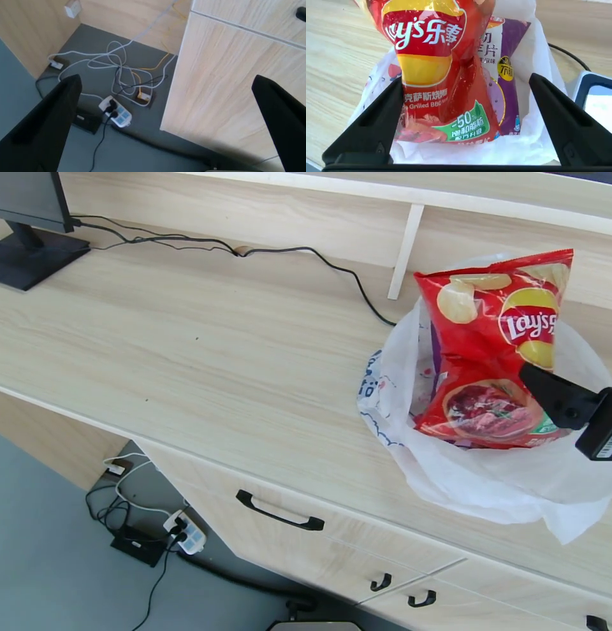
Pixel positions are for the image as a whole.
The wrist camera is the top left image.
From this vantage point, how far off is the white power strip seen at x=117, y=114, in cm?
101.3 centimetres
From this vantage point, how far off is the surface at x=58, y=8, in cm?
104.8 centimetres
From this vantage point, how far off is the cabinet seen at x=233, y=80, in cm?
53.2 centimetres
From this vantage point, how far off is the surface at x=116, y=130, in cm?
100.4 centimetres
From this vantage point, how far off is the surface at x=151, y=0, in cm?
95.9 centimetres
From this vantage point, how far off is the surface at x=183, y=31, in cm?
103.2 centimetres
